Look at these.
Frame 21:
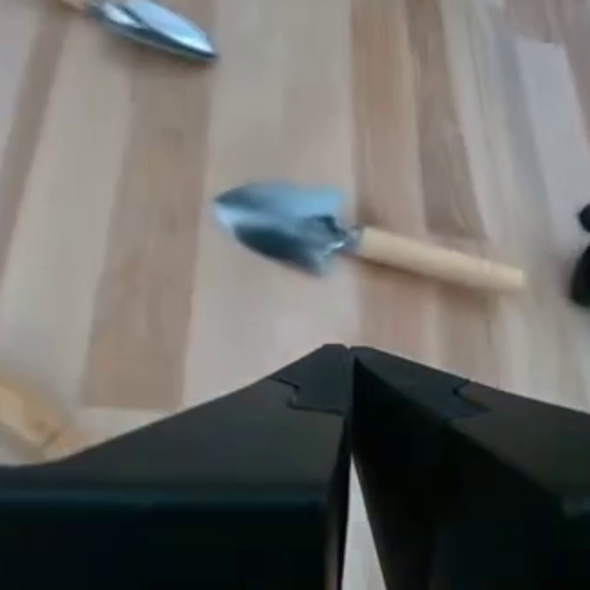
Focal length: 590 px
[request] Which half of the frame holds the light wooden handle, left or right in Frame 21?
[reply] right
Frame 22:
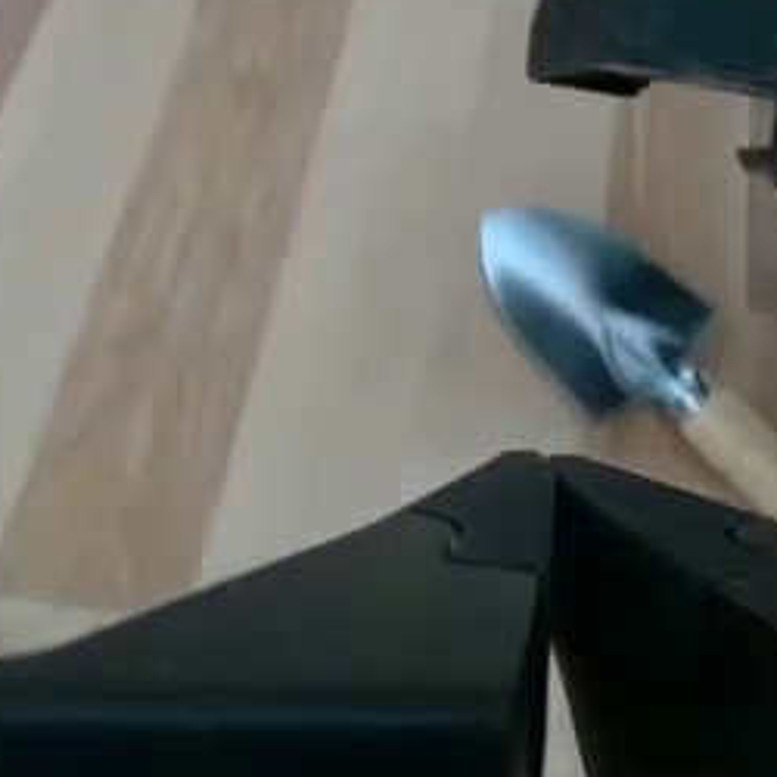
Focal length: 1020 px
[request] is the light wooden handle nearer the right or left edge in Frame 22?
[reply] right
